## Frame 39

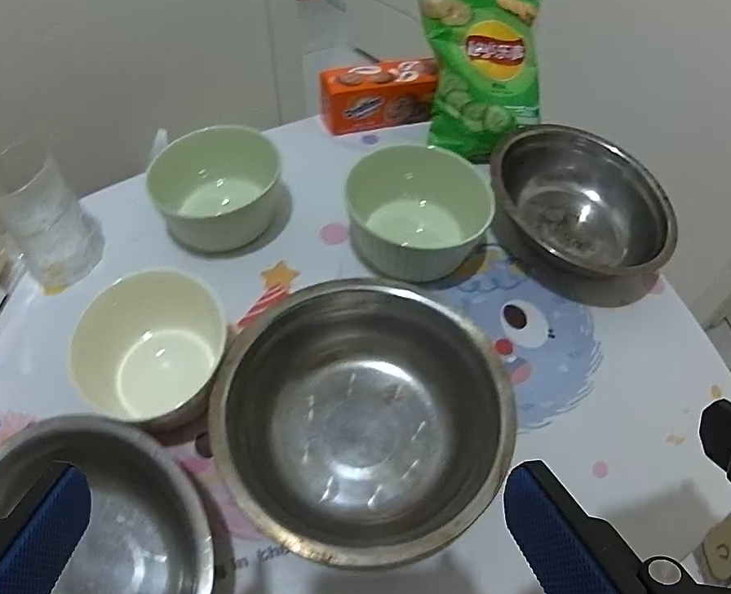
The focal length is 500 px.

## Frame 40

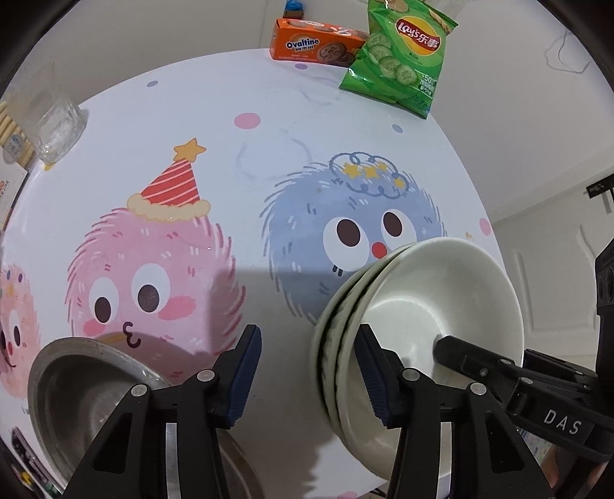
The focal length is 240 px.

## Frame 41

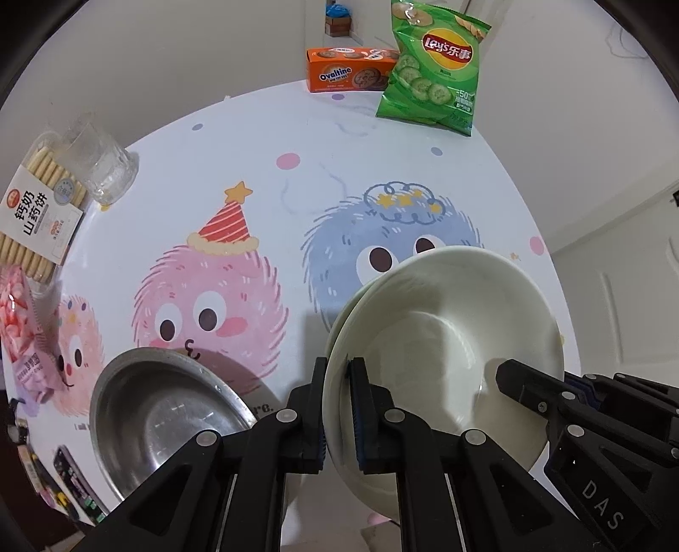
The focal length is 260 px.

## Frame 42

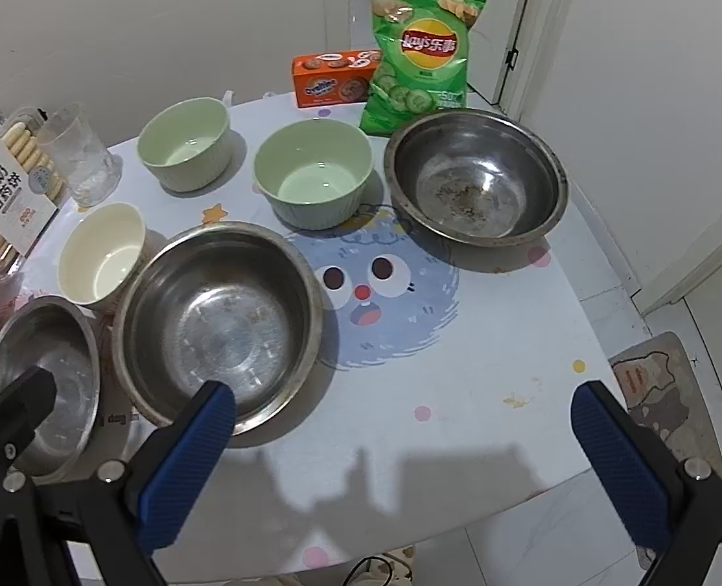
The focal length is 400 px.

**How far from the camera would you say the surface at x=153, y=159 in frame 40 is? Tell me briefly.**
Estimated at 15.5cm.

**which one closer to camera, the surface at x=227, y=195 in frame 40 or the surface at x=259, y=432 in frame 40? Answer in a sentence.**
The closer one is the surface at x=259, y=432 in frame 40.

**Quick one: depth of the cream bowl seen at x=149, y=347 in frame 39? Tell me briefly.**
Looks like 35.2cm.

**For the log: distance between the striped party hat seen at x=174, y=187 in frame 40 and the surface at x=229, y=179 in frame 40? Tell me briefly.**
Estimated: 4.5cm.

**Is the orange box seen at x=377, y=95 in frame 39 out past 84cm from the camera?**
No.

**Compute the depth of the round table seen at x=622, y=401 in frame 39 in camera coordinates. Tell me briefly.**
Close to 34.8cm.

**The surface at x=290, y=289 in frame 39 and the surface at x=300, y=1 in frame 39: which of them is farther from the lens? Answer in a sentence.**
The surface at x=300, y=1 in frame 39 is further.

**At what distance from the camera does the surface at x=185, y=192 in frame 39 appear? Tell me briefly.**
Approximately 42.5cm.

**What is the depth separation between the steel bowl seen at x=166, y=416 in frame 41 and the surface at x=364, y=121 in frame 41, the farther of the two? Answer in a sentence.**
The surface at x=364, y=121 in frame 41 is 7.9cm farther back.

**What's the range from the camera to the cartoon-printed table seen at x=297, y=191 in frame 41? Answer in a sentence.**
I'd say 23.2cm.

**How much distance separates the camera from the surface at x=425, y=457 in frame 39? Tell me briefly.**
31.8cm from the camera.

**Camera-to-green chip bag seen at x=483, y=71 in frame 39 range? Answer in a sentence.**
It's about 43.6cm away.

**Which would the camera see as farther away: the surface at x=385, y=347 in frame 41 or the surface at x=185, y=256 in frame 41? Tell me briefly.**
The surface at x=185, y=256 in frame 41.

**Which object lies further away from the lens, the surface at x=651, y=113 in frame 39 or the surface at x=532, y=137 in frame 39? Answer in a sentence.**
The more distant is the surface at x=651, y=113 in frame 39.

